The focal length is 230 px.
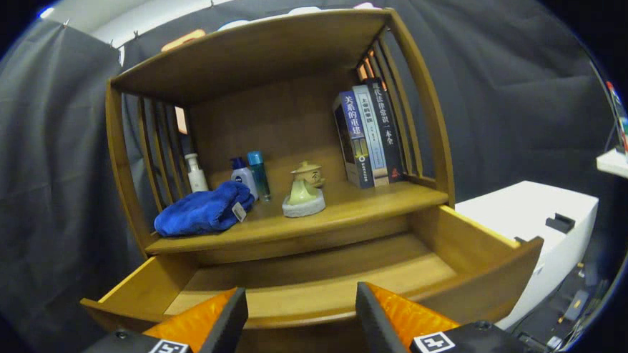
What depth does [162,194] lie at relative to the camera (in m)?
0.482

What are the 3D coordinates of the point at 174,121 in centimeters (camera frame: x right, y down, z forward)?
(-40.4, -19.7, 58.4)

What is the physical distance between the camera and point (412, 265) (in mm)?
359

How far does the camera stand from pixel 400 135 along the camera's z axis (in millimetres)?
500

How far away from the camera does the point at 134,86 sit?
38.2cm

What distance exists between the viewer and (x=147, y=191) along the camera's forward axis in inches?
41.63

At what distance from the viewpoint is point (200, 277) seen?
1.436 feet

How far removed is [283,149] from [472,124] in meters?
1.065

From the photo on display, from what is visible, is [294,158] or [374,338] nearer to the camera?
[374,338]

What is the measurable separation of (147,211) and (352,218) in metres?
1.206

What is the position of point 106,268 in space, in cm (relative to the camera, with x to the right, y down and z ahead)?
(-101.4, 48.8, 71.5)

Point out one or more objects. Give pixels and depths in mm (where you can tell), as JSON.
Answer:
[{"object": "white box", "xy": [533, 216]}, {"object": "teal bottle", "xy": [258, 174], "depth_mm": 625}, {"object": "table", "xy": [378, 205], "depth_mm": 382}, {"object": "small pale green pot", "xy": [306, 190], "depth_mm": 419}, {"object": "blue cloth", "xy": [202, 211], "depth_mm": 383}, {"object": "drawer", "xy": [314, 287], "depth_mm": 359}]

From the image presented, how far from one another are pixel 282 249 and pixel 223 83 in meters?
0.533

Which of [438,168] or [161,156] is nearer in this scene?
[438,168]

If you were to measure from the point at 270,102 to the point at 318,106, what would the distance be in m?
0.149

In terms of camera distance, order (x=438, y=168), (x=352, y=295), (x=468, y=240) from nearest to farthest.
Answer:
(x=468, y=240), (x=352, y=295), (x=438, y=168)

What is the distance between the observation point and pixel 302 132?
0.707 m

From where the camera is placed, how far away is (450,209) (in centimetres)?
32.5
